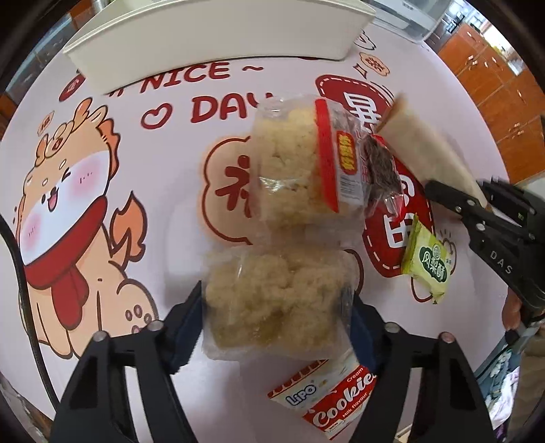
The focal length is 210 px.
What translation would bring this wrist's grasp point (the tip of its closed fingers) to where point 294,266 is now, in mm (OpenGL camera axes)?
(12, 17, 29)

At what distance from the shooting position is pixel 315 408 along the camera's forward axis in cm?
10.0

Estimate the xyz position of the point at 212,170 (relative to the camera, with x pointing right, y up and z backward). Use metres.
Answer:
(-0.040, 0.042, -0.138)

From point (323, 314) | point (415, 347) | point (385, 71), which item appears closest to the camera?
point (415, 347)

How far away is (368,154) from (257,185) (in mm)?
78

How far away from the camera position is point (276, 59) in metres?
0.17

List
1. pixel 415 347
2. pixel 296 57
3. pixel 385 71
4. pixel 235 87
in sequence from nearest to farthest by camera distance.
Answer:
pixel 415 347
pixel 235 87
pixel 296 57
pixel 385 71

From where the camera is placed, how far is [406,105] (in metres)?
0.12

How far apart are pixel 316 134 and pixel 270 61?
137 mm

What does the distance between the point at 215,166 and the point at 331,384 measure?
0.551ft

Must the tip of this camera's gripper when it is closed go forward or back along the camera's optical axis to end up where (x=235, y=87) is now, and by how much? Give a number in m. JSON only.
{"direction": "forward", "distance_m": 0.025}

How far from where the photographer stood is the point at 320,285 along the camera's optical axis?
9.8 centimetres

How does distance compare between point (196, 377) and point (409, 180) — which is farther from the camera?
point (409, 180)

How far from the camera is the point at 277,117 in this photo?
0.12m

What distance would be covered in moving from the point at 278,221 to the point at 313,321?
55 mm

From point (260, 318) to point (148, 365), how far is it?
5.6 centimetres

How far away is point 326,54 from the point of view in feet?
0.57

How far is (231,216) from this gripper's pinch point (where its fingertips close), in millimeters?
51

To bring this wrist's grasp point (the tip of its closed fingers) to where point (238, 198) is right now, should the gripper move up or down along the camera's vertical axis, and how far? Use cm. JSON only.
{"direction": "up", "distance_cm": 5.6}

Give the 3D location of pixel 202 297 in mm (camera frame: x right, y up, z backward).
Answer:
(-34, -33, -98)

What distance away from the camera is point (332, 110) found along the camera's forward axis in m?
0.12

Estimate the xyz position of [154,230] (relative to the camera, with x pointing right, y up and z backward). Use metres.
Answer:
(-0.078, 0.001, -0.125)

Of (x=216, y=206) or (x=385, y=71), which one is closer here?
(x=216, y=206)

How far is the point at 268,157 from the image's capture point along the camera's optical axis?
0.11 m

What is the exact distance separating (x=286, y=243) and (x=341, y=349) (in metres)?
0.07

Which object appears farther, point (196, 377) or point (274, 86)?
point (274, 86)

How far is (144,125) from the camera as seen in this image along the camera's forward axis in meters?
0.14
